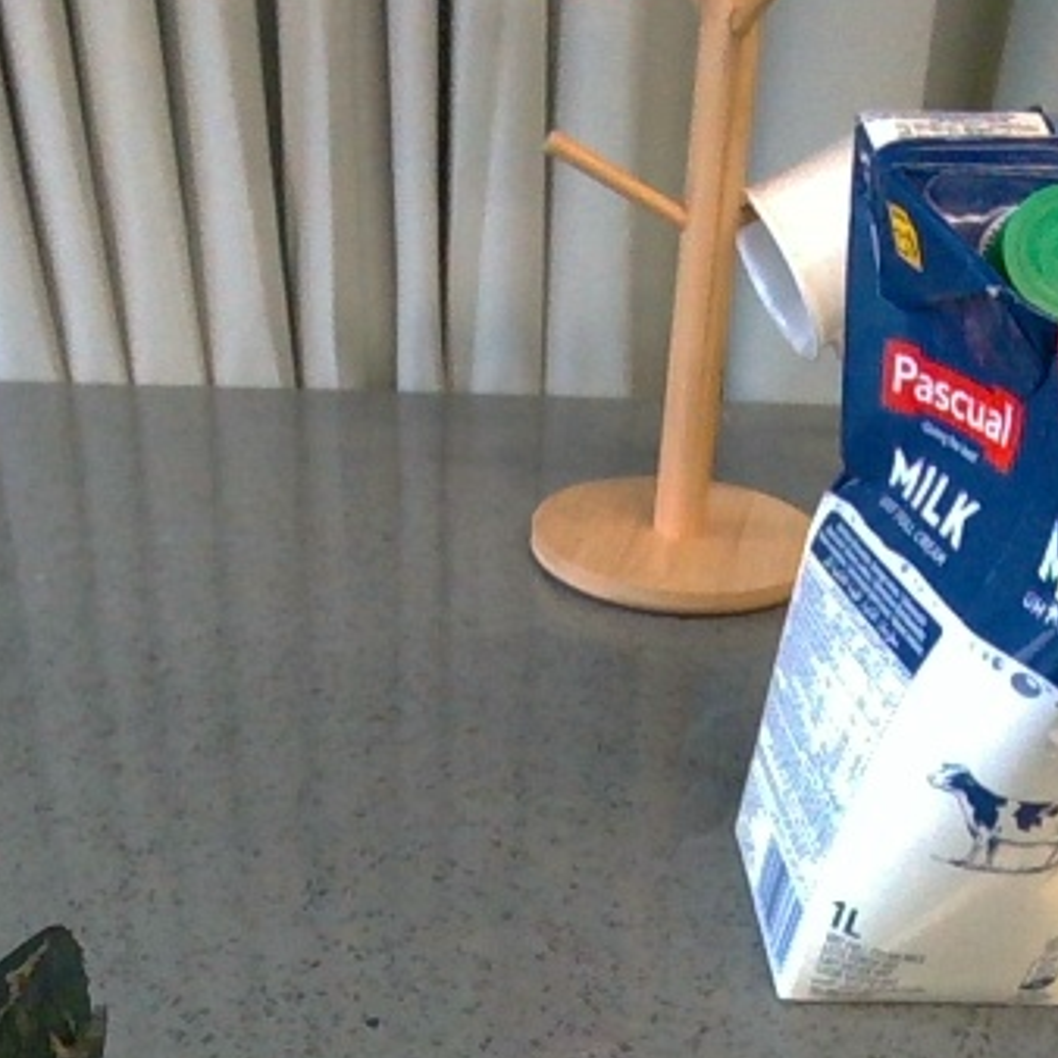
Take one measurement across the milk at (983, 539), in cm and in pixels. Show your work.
Physical span: about 19.7 cm
Edges: (903, 1000), (1056, 124)
Span in pixels = sqrt((1056 - 903)^2 + (1000 - 124)^2) = 889 px
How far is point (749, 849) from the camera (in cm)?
35.1
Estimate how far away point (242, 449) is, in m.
0.647
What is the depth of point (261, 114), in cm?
66.7
